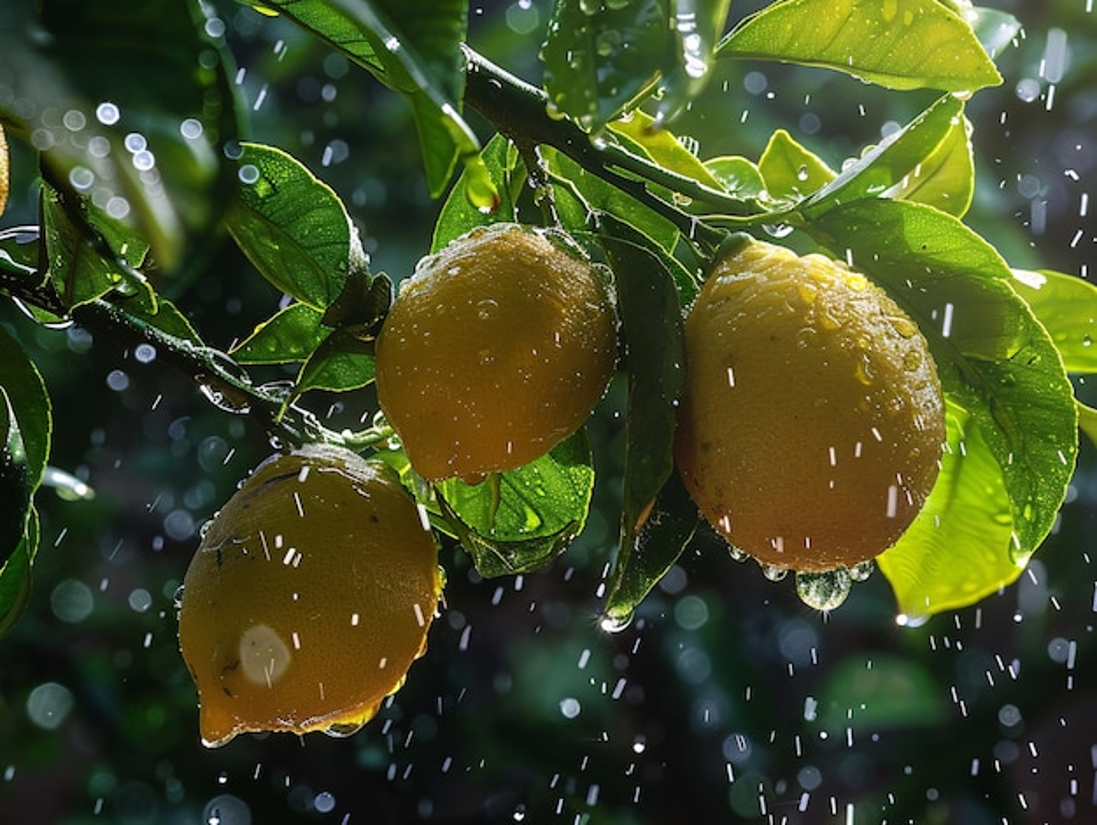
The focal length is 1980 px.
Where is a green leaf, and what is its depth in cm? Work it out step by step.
Position in the image: (975, 344)
Opposite edges: (884, 200), (1062, 498)
Size in the image = sqrt((1062 - 884)^2 + (498 - 200)^2) = 347 px
Physical size ≈ 8.3 cm
Depth = focal length * physical size / size in the image = 1980 * 8.3 / 347 = 47.4 cm
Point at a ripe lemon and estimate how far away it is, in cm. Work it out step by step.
Position in the image: (805, 410)
Opposite edges: (770, 246), (840, 564)
Size in the image = sqrt((840 - 770)^2 + (564 - 246)^2) = 326 px
Physical size ≈ 7.4 cm
Depth = focal length * physical size / size in the image = 1980 * 7.4 / 326 = 44.9 cm
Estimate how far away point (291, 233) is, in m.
0.52
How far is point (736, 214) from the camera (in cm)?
48.8
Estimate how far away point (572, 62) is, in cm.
41.4
